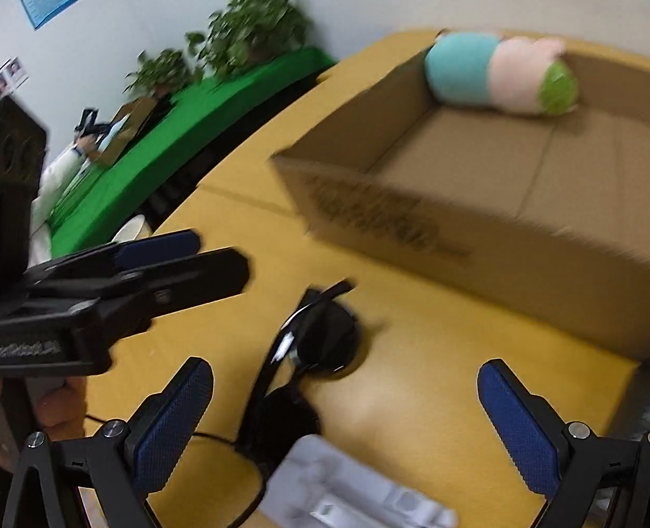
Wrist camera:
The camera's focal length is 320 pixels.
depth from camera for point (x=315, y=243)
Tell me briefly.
The camera sees point (x=315, y=243) at a depth of 29.8 centimeters.
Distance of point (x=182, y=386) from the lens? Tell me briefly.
The z-distance from the camera to point (x=182, y=386) is 8.8 centimeters.
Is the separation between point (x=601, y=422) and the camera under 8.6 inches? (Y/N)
Y
